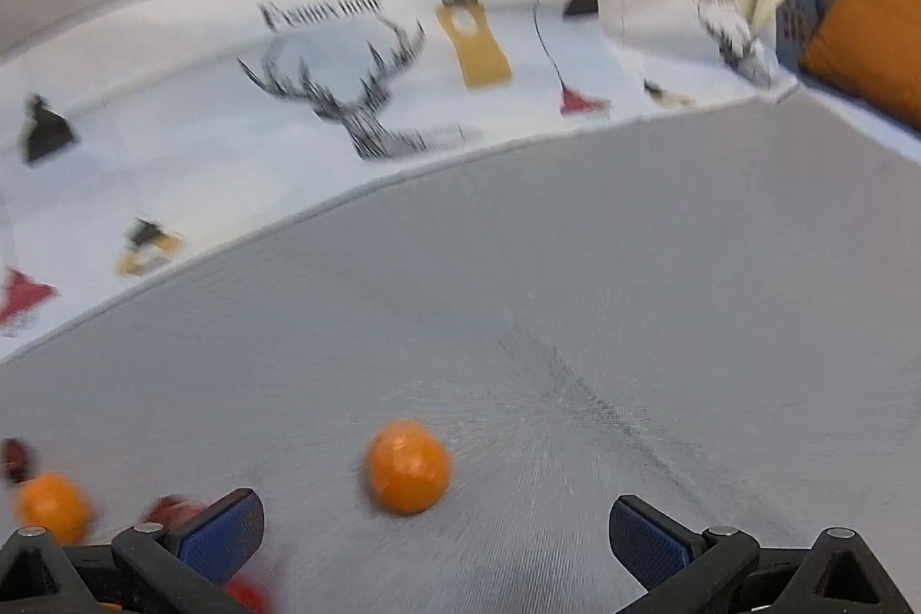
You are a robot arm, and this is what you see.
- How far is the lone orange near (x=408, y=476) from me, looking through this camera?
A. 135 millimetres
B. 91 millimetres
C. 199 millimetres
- C. 199 millimetres
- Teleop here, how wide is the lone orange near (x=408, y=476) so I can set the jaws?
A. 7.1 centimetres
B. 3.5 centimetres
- B. 3.5 centimetres
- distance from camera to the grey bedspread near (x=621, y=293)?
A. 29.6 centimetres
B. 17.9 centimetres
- A. 29.6 centimetres
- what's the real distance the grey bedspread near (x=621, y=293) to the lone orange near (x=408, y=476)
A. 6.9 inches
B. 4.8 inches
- A. 6.9 inches
